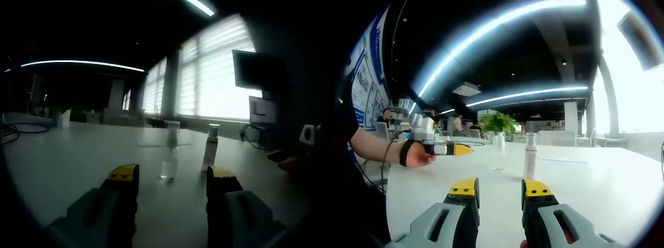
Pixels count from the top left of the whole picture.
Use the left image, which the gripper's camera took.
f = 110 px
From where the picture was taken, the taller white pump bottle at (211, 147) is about 0.24 m away.
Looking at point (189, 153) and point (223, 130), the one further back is point (223, 130).
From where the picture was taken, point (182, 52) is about 2.30 m away.
